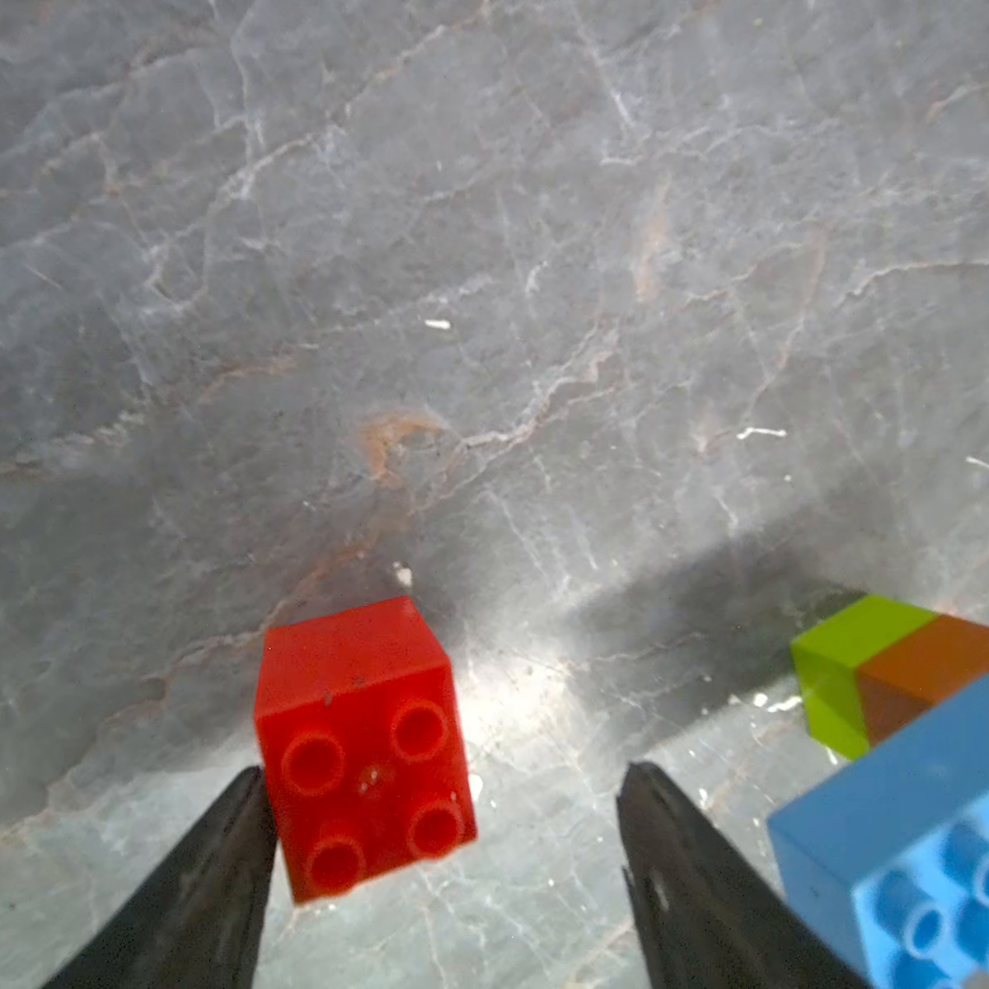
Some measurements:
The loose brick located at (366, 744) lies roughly 2.0cm from the fingertips.
